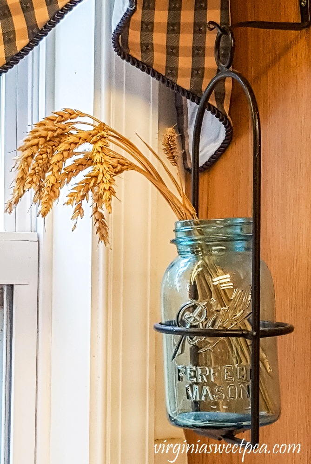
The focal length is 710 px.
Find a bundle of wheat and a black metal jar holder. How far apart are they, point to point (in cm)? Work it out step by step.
Bundle of wheat: at (95, 164), depth ≈ 56.0 cm
Black metal jar holder: at (254, 300), depth ≈ 56.6 cm
Offset in the image plane ≈ 16.6 cm
Depth offset = 56.6 - 56.0 = 0.6 cm
Straight-line distance = √(offset in the image plane² + depth offset²) = √(16.6² + 0.6²) = 16.6 cm
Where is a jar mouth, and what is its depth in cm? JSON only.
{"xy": [213, 229], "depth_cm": 60.0}
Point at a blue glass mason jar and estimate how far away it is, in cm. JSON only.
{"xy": [215, 306], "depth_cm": 59.9}
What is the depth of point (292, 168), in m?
0.68
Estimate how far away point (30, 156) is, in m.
0.56
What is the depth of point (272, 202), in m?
0.70
